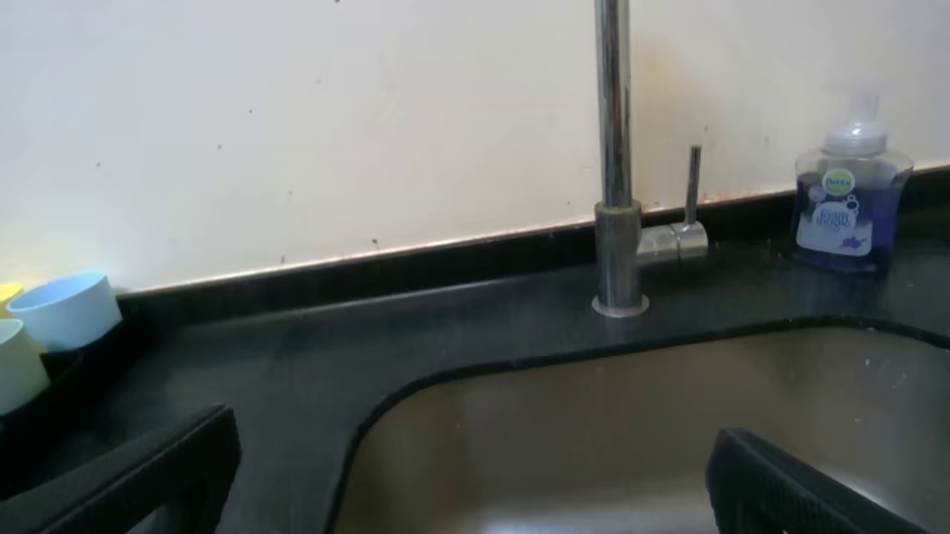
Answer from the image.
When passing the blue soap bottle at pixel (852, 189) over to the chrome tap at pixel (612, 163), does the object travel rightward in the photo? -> no
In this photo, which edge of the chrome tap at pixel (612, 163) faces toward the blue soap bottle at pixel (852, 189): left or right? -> right
